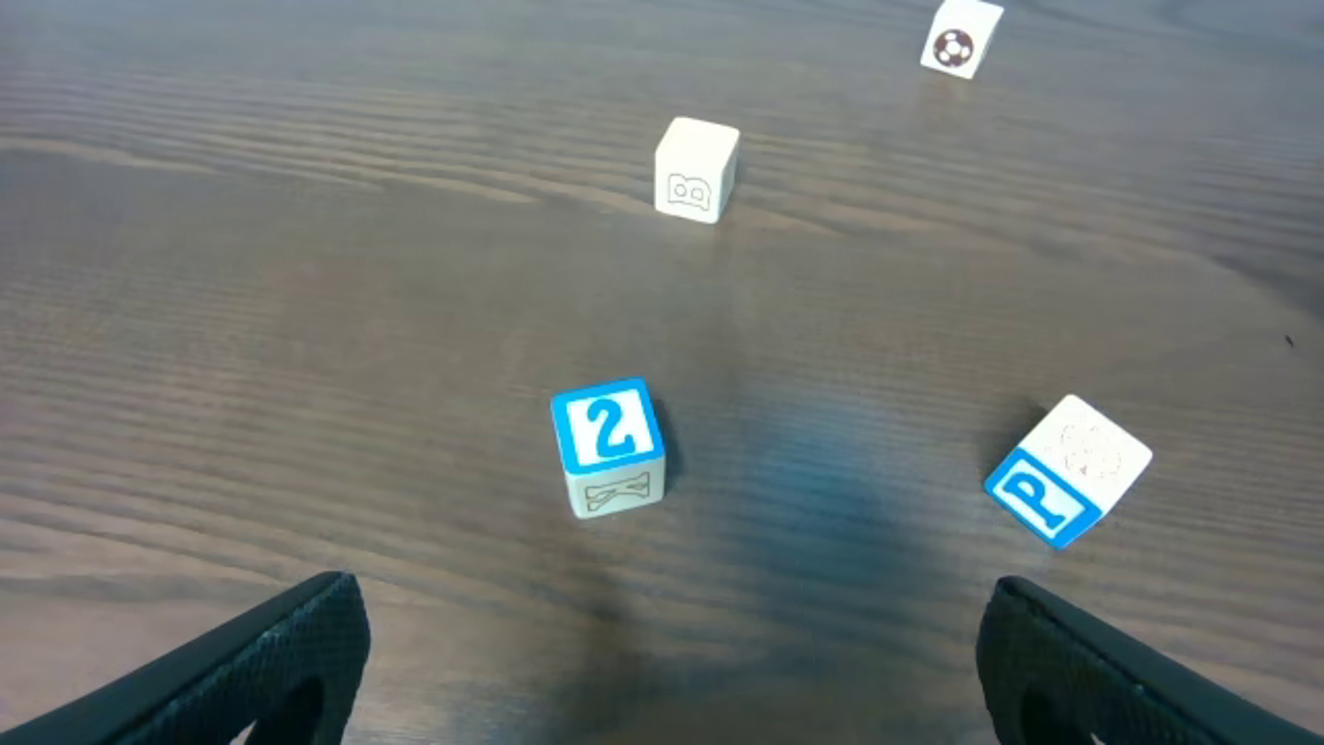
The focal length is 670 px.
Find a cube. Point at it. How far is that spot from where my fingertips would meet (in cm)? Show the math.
Where the fingertips would meet: pixel (659, 612), depth ≈ 9.5 cm
Cube: pixel (1072, 466), depth ≈ 19.9 cm
Forward = object depth - fingertip depth = 19.9 - 9.5 = 10.4 cm
Right of the fingertips ≈ 12.2 cm
Down from the fingertips ≈ -0.6 cm
Distance = sqrt(forward^2 + right^2 + down^2) = sqrt(10.4^2 + 12.2^2 + (-0.6)^2) = 16.0 cm
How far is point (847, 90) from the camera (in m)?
0.37
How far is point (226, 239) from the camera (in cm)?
28.9
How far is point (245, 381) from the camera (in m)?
0.25
